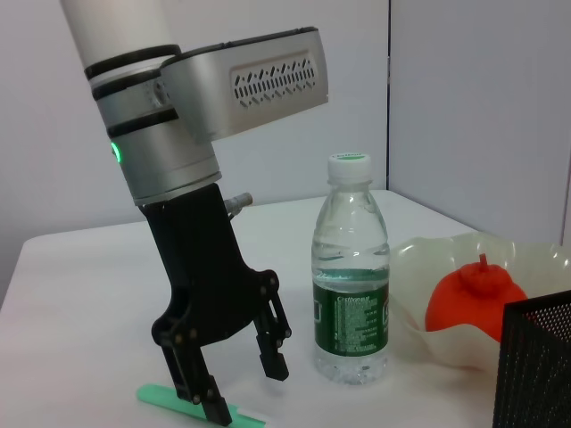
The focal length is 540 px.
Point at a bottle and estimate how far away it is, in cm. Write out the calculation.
Position in the image: (350, 268)
Edge pixels: (350, 154), (350, 383)
Apparent span = 383 − 154 = 229 px
True span ≈ 17.7 cm
Depth = focal length × true span / apparent span = 540 × 17.7 / 229 = 41.7 cm
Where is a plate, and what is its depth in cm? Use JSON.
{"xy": [446, 259], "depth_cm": 55.6}
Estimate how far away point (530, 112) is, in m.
0.628
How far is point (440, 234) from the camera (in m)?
0.741
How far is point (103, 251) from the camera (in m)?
0.724
